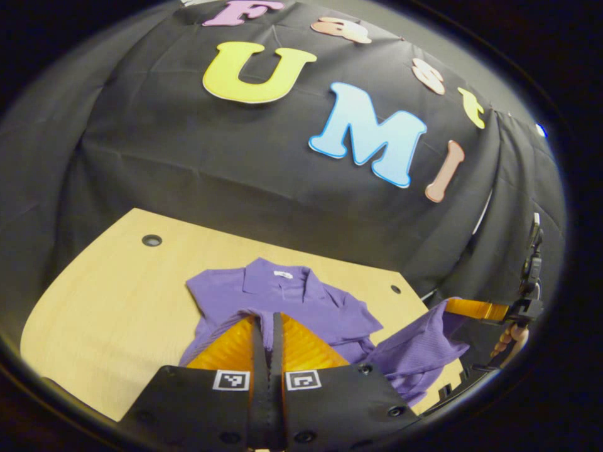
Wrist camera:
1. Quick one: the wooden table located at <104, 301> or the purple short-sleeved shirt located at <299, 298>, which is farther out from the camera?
The purple short-sleeved shirt.
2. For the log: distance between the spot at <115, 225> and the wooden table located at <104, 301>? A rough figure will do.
308 millimetres.
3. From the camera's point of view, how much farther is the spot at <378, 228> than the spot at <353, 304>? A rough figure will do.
260 millimetres.
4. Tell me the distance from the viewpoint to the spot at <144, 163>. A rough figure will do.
505 millimetres.
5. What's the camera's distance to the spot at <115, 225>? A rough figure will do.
396 millimetres.
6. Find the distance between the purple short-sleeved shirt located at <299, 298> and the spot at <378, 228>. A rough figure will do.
452 millimetres.
